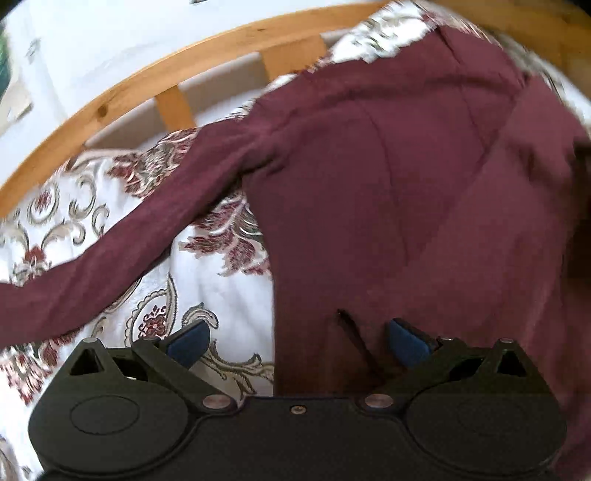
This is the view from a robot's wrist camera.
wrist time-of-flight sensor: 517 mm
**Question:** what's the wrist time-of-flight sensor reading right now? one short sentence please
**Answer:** the wrist time-of-flight sensor reads 517 mm.

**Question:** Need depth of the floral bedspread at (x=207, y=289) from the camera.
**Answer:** 0.212 m

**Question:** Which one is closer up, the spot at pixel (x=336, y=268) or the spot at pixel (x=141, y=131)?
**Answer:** the spot at pixel (x=336, y=268)

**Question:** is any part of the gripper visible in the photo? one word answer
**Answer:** yes

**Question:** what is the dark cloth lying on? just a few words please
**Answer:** a patterned fabric cover

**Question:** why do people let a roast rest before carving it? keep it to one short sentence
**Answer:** resting helps the meat hold on to its juices when it's cut.

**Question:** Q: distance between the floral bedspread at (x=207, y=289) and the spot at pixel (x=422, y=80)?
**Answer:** 0.318 m

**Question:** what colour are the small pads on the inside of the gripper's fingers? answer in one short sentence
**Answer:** the pads are blue.

